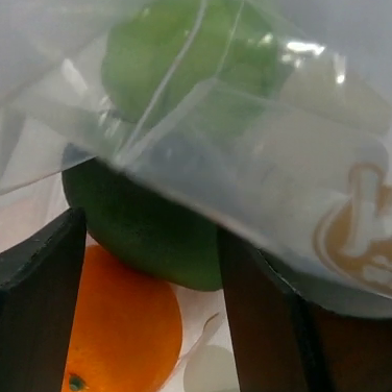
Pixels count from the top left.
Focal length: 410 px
Query: What's the fingertip-to-target distance if the target is the orange at [119, 343]? In millimetres, please.
Result: 48
Query: What's the fingertip-to-target distance if the target is the green apple at [176, 61]? In millimetres, please.
Result: 67
